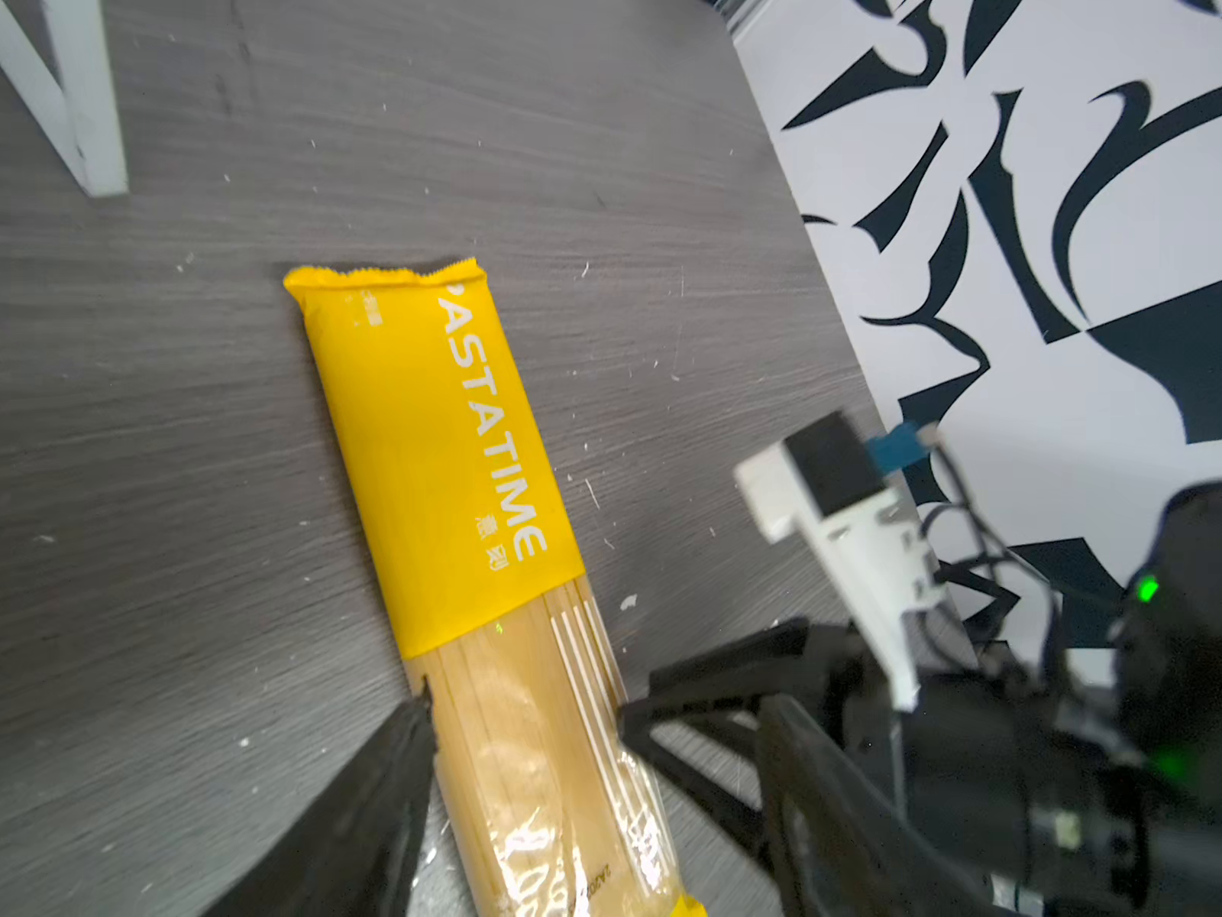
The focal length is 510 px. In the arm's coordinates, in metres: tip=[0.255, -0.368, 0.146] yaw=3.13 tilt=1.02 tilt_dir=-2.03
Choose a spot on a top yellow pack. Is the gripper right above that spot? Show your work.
Top yellow pack: at (458, 498)
Spot straight below the gripper: (380, 708)
Error right in the picture ≈ 0.011 m
Error up in the picture ≈ 0.072 m
Picture right, in the arm's axes = (cos(yaw), sin(yaw)) = (cos(3.13), sin(3.13)) = (-1.000, 0.012)
Picture up, in the arm's axes = (-sin(yaw), cos(yaw)) = (-0.012, -1.000)
Move = error right × picture right + error up × picture up = 0.011 × (-1.000, 0.012) + 0.072 × (-0.012, -1.000) = (-0.012, -0.072) m
Target = tip + move = (0.255, -0.368) + (-0.012, -0.072) = (0.243, -0.440) m
Distance to move = √((-0.012)² + (-0.072)²) = 0.073 m
Lined up (within 0.02 m)? 0.073 ≥ 0.02, so no
